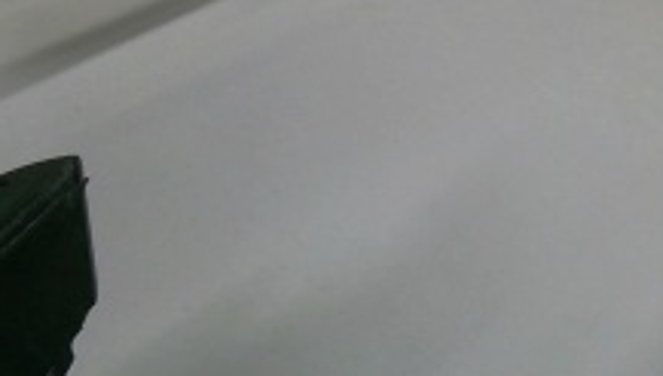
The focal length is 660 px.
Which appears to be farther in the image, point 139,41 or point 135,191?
point 139,41

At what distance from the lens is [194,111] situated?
0.157m

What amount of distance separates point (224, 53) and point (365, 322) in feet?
0.255

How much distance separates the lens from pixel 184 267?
0.136 metres

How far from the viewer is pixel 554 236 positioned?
0.483ft

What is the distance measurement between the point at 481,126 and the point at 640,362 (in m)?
0.062

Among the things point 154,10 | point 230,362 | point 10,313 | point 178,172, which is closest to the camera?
point 10,313

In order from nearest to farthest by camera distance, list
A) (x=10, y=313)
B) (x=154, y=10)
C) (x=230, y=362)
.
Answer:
1. (x=10, y=313)
2. (x=230, y=362)
3. (x=154, y=10)

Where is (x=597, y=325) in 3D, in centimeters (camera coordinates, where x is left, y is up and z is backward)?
(-5.4, -2.8, -13.7)

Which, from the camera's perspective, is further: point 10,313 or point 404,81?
point 404,81

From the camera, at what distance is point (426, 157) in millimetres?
156

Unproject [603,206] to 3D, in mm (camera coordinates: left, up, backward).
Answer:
(-62, -4, -153)

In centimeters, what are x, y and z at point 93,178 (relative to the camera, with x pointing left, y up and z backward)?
(5.3, 0.2, -14.5)

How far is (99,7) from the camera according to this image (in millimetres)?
172

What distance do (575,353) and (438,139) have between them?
56 mm

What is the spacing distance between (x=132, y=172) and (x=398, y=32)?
0.079 m

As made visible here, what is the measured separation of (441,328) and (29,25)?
126 millimetres

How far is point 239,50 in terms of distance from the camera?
0.552ft

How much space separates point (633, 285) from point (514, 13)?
0.082 meters

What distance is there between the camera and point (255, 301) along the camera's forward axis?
0.134 m

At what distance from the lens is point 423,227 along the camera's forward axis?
0.478 feet

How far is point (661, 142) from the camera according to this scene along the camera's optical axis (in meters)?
0.164
